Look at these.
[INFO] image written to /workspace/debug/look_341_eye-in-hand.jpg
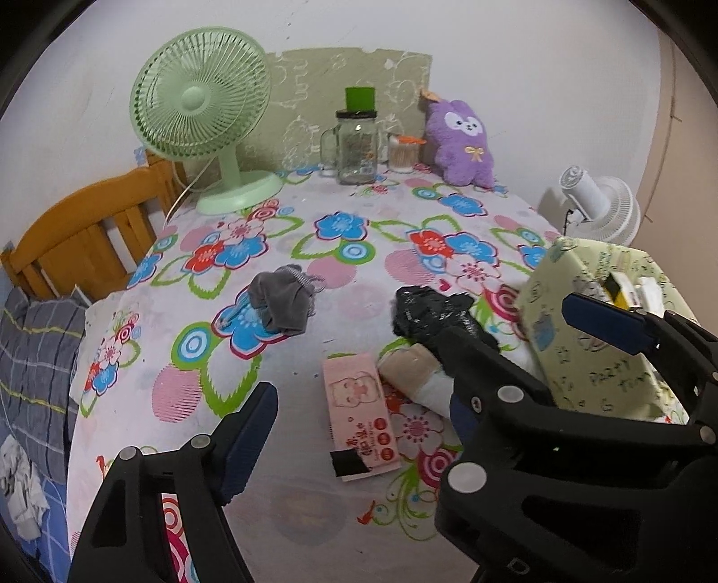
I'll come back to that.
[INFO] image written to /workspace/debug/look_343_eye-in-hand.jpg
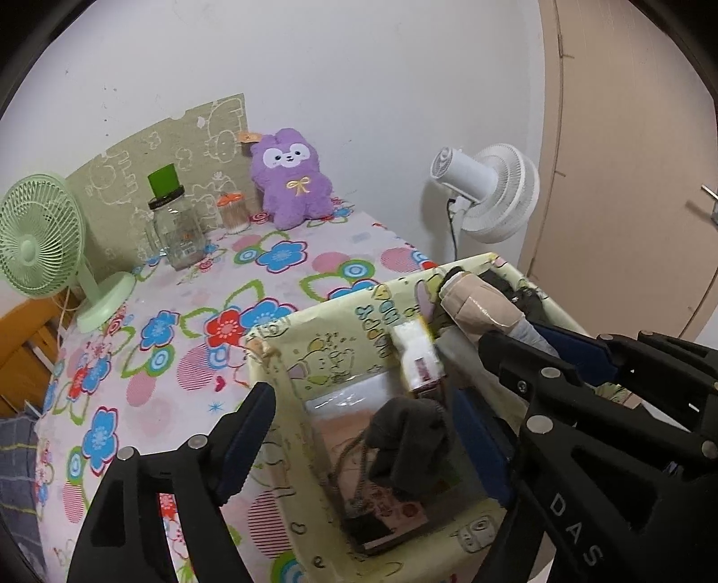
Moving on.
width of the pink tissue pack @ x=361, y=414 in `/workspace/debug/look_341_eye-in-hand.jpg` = 4.0 centimeters
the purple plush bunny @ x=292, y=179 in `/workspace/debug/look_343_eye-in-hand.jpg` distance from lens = 44.6 centimeters
